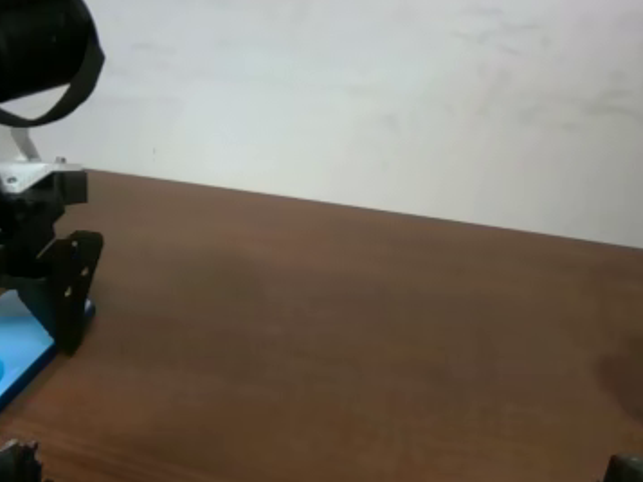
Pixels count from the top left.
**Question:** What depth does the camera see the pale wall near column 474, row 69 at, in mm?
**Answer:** Around 555 millimetres.

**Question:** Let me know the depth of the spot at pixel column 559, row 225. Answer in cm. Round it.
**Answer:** 60 centimetres from the camera.

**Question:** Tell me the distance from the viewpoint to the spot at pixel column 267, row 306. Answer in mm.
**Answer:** 452 millimetres, roughly.

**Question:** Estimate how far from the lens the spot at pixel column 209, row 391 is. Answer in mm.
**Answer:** Roughly 364 millimetres from the viewpoint.

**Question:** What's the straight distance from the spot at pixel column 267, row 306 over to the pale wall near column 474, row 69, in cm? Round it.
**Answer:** I get 30 centimetres.

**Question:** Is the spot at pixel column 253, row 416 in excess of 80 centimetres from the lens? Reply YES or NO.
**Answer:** NO

